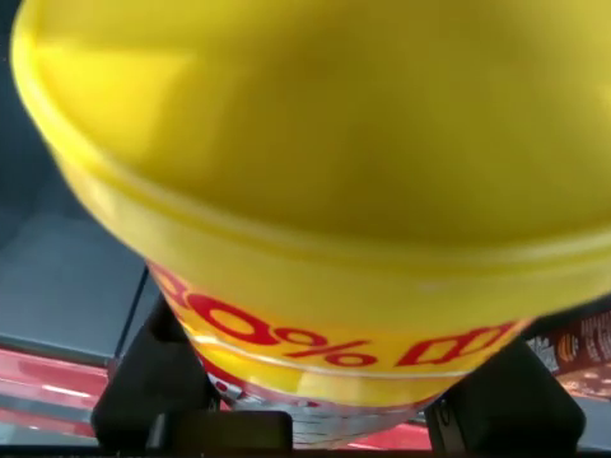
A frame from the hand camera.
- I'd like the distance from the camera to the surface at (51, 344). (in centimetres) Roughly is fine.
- 35 centimetres.
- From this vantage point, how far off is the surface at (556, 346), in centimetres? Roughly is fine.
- 34 centimetres.
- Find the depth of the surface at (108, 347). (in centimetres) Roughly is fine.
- 35 centimetres.
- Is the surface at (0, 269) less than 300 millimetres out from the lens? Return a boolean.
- False
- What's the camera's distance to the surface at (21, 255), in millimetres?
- 380 millimetres.
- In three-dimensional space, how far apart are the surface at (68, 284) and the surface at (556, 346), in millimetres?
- 423 millimetres.
